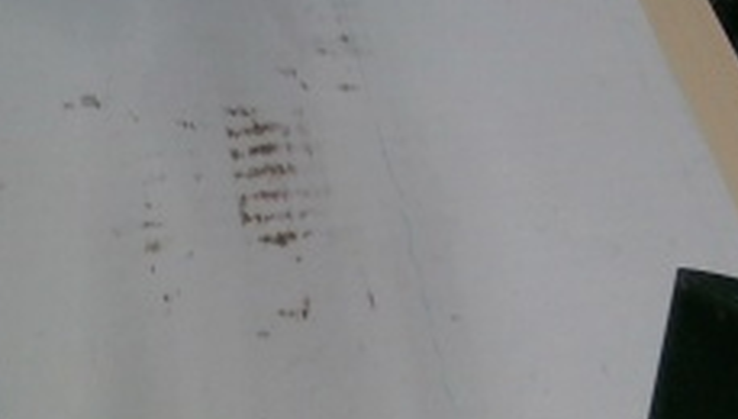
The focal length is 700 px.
Operator: distance camera the point at (688, 69)
I need it in inches. Just the number.
Robot: 19.4
Operator: Out of the point at (420, 304) and the sheet at (59, 401), which is closer in?
Robot: sheet at (59, 401)
Operator: Which is further off, the point at (369, 327) or the point at (729, 240)?
Robot: point at (729, 240)
Operator: Say the depth of the point at (33, 8). I need it in inches. Just the number.
Robot: 12.2
Operator: Depth of the point at (130, 365) from the viewer? I need it in inches. Just the number.
Robot: 10.0
Operator: distance camera the point at (636, 285)
I need it in inches. Just the number.
Robot: 14.4
